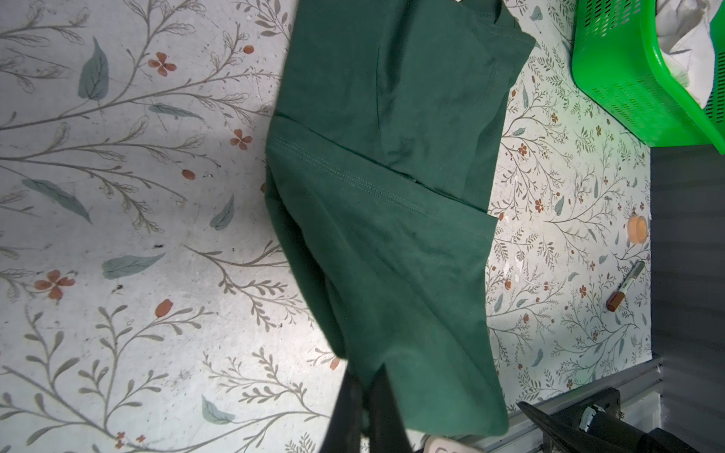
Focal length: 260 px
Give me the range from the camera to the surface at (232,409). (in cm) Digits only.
18.8
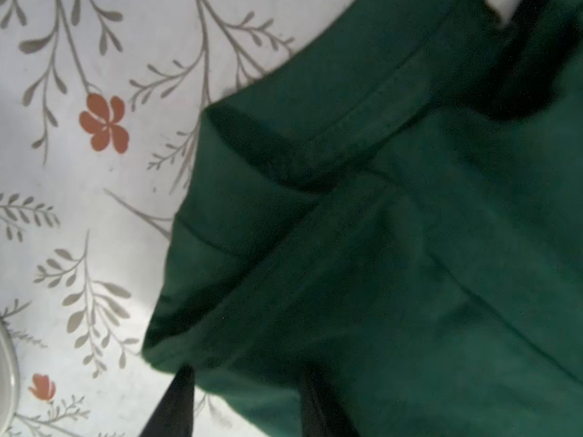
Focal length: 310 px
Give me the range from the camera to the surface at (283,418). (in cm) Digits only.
11.2
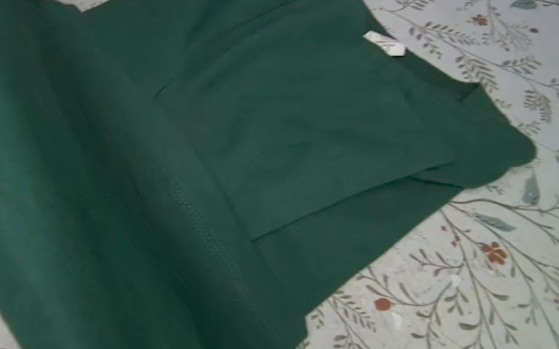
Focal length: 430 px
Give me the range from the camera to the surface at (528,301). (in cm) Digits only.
32.7
